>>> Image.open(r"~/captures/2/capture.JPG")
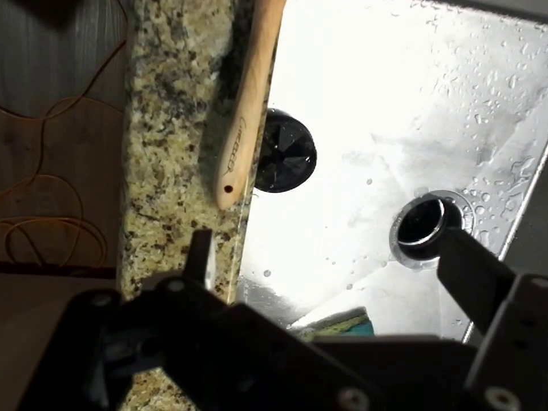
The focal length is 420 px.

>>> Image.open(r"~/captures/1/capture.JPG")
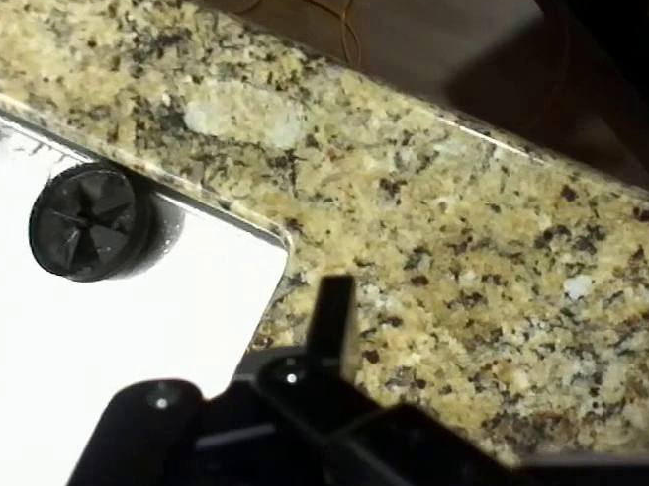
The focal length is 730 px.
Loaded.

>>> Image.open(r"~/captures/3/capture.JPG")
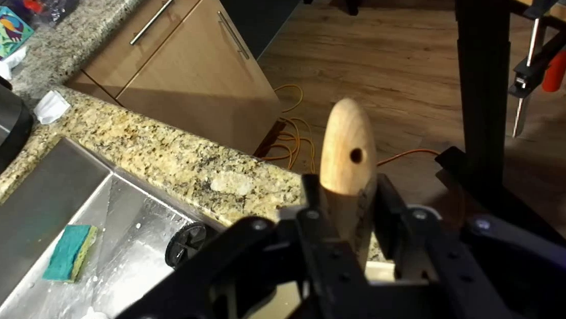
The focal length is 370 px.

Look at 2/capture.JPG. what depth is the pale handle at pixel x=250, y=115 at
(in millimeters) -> approx. 264 mm
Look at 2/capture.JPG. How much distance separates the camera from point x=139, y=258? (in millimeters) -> approx. 312 mm
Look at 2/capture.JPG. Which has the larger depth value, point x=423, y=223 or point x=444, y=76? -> point x=423, y=223
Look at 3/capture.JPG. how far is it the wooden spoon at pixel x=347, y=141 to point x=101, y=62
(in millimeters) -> approx. 983 mm
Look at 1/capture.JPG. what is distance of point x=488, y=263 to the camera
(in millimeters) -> approx. 339 mm
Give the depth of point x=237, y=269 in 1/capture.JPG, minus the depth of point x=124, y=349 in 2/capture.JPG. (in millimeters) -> 426 mm
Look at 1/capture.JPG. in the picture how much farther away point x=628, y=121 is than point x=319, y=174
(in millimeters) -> approx. 782 mm
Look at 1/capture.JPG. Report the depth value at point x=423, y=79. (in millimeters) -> approx. 1225 mm
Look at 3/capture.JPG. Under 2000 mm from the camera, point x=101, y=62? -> yes
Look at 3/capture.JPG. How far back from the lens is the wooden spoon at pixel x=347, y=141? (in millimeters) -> approx. 150 mm
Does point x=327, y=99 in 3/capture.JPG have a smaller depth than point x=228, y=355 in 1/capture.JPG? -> no
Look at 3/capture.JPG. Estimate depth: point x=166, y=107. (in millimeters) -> approx. 1156 mm
